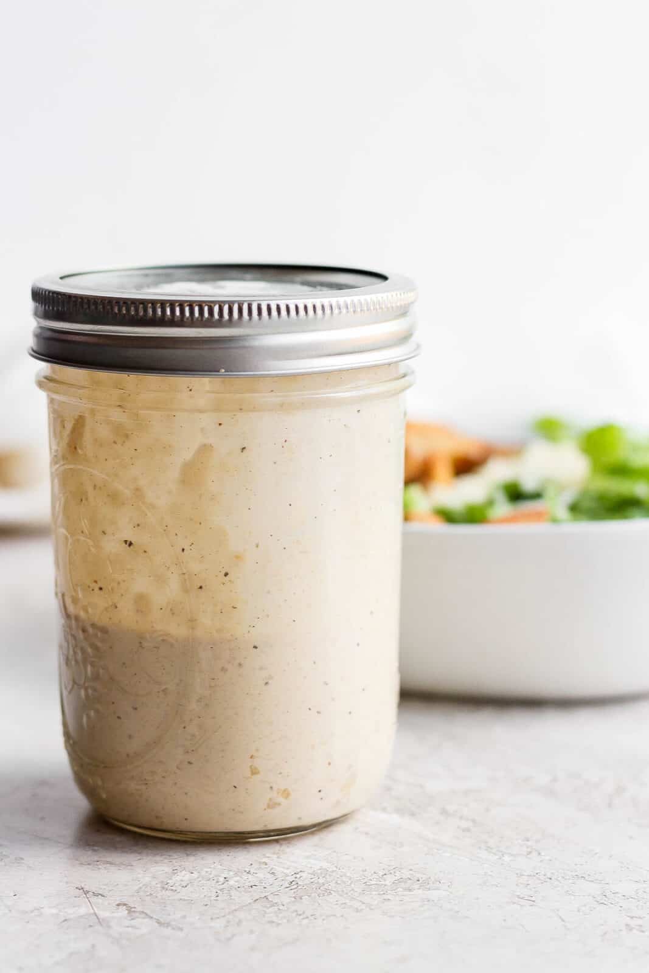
[request] Estimate depth: the mason jar near (x=227, y=537). Roughly is fine.
[reply] 43cm
[request] How wide is the mason jar near (x=227, y=537), so I know how far to open the claw? Roughly is fine.
[reply] 8cm
[request] Of the mason jar near (x=227, y=537) and the metal lid, name the bigger one.
[reply] the mason jar
